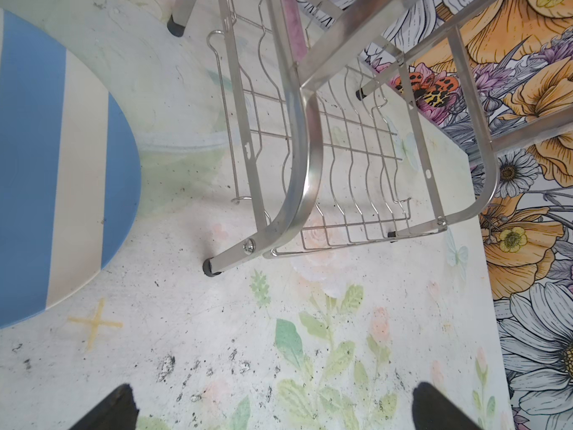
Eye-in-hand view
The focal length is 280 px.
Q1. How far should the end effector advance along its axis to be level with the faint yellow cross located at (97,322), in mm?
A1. 91

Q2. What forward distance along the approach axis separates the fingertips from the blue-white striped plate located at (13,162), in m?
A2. 0.126

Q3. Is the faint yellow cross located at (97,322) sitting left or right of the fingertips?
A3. left

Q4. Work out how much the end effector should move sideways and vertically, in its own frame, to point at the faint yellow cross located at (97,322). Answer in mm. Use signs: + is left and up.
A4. +126, -49

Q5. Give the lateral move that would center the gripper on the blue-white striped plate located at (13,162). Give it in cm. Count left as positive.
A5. +17.4

